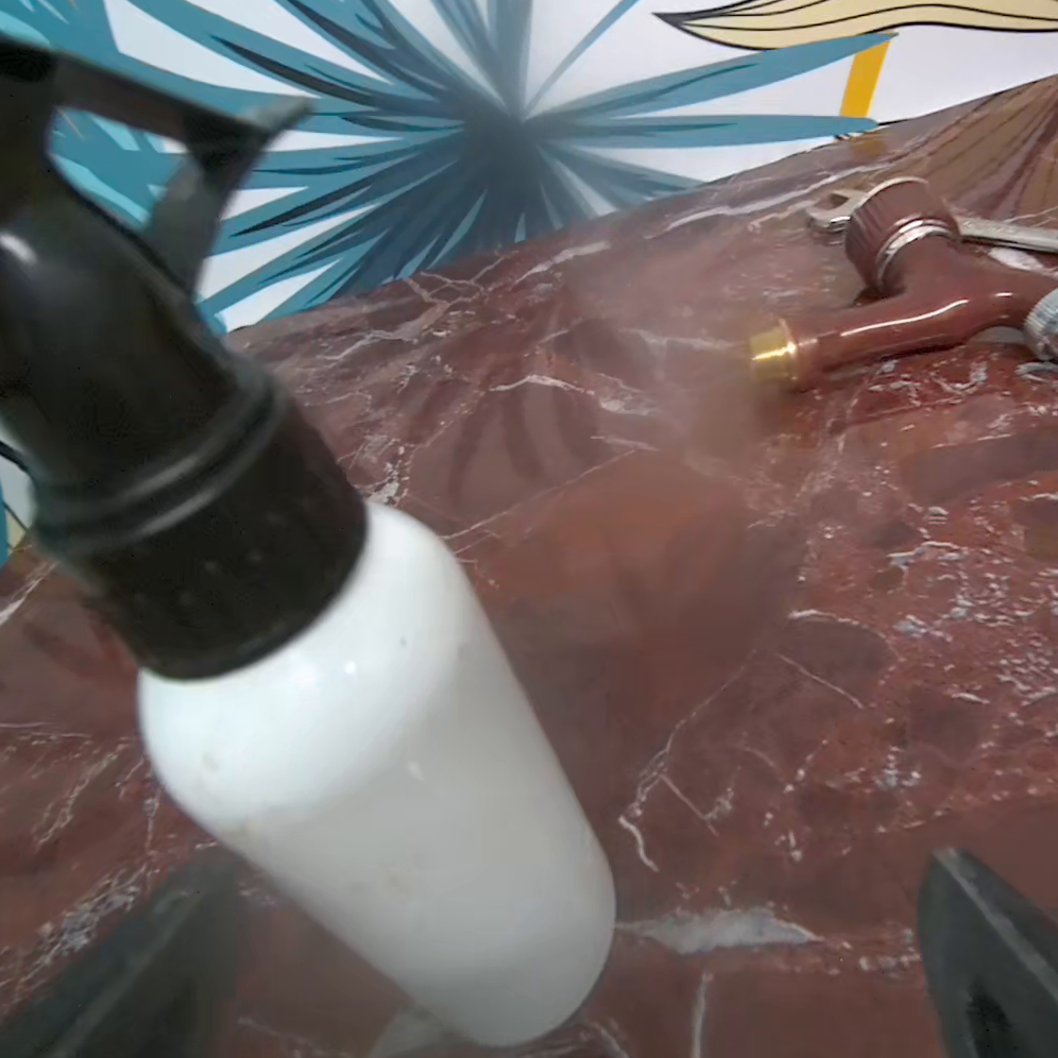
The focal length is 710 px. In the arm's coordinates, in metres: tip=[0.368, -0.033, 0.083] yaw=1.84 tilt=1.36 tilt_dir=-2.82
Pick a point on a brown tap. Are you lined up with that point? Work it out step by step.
Brown tap: pixel (915, 307)
Where the gripper would land, going straight down: (660, 1055)
Gap right in the picture ≈ 0.114 m
Gap up in the picture ≈ 0.189 m
Picture right, in the arm's axes = (cos(yaw), sin(yaw)) = (cos(1.84), sin(1.84)) = (-0.266, 0.964)
Picture up, in the arm's axes = (-sin(yaw), cos(yaw)) = (-0.964, -0.266)
Move = gap right · picture right + gap up · picture up = 0.114 · (-0.266, 0.964) + 0.189 · (-0.964, -0.266) = (-0.213, 0.060) m
Target = tip + move = (0.368, -0.033) + (-0.213, 0.060) = (0.155, 0.027) m
Length of the move = √((-0.213)² + 0.060²) = 0.221 m
Lined up (within 0.02 m)? 0.221 ≥ 0.02, so no
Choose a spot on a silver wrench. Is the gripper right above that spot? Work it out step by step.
Silver wrench: pixel (1023, 235)
Where the gripper would land, going straight down: (660, 1055)
Gap right in the picture ≈ 0.177 m
Gap up in the picture ≈ 0.245 m
Picture right, in the arm's axes = (cos(yaw), sin(yaw)) = (cos(1.84), sin(1.84)) = (-0.266, 0.964)
Picture up, in the arm's axes = (-sin(yaw), cos(yaw)) = (-0.964, -0.266)
Move = gap right · picture right + gap up · picture up = 0.177 · (-0.266, 0.964) + 0.245 · (-0.964, -0.266) = (-0.283, 0.105) m
Target = tip + move = (0.368, -0.033) + (-0.283, 0.105) = (0.085, 0.072) m
Length of the move = √((-0.283)² + 0.105²) = 0.302 m
Lined up (within 0.02 m)? 0.302 ≥ 0.02, so no
